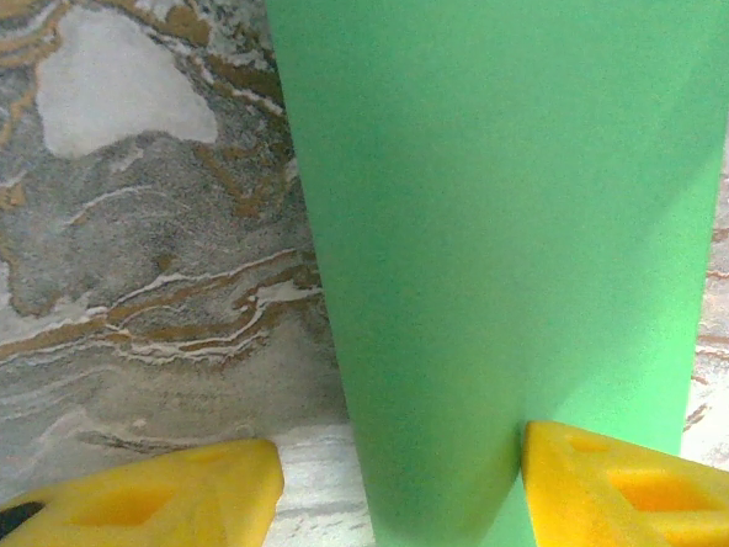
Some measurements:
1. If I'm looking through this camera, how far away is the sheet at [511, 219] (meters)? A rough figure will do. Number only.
0.08
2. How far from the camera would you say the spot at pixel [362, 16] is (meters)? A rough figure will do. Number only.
0.07
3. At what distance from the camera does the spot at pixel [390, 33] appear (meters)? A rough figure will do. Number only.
0.07
